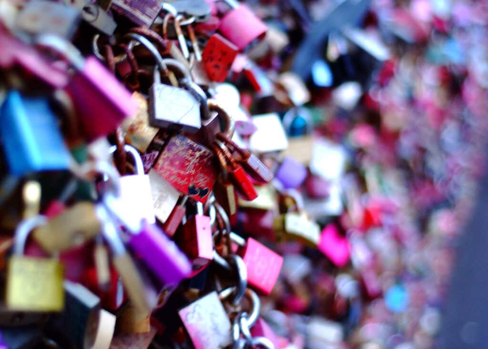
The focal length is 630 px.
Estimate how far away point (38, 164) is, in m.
0.37
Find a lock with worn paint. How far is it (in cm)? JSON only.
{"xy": [92, 89], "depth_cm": 39.9}
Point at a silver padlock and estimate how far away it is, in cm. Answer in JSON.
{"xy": [173, 104], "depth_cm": 48.8}
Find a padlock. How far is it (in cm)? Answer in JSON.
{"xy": [124, 262], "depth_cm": 40.0}
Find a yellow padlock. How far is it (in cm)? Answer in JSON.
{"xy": [33, 275], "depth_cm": 39.4}
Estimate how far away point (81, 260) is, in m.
0.42
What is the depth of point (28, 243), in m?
0.41
